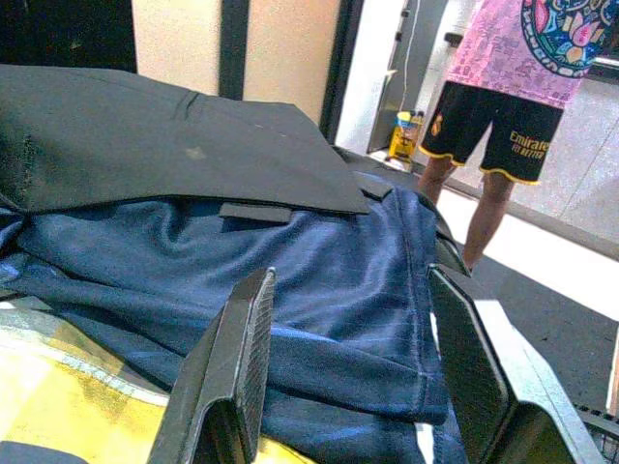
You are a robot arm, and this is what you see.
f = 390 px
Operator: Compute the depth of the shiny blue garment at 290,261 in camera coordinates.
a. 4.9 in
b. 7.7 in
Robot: b. 7.7 in
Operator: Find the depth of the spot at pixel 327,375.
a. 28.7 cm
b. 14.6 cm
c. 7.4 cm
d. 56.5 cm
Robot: b. 14.6 cm
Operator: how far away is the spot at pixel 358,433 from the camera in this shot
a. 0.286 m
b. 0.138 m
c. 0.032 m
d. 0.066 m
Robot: b. 0.138 m
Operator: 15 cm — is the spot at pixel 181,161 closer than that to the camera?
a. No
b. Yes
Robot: a. No
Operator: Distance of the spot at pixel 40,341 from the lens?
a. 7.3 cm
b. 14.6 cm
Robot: b. 14.6 cm
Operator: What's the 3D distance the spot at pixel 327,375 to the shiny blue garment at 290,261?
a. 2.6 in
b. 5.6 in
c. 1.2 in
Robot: a. 2.6 in
